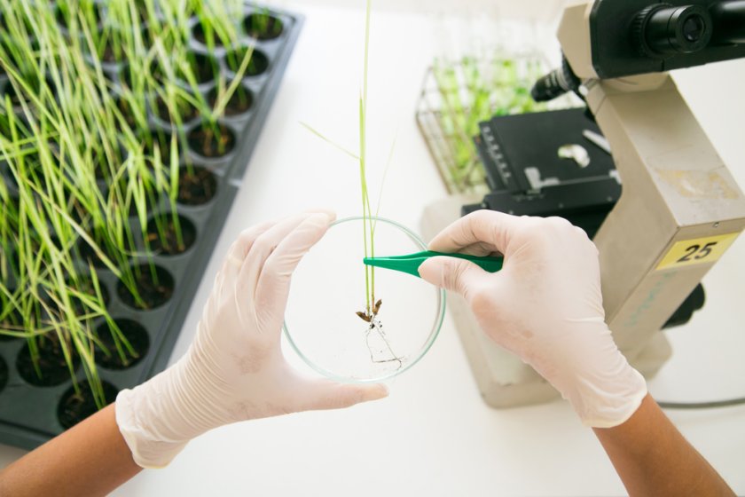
Can you estimate how wide the white latex glove near (x=235, y=351) actually is? Answer in cm. Number only.

9.3

Can you estimate how wide the glass petri dish actually is? Answer in cm. Number only.

9.6

what length is the yellow label sticker
Answer in cm. Number only.

5.2

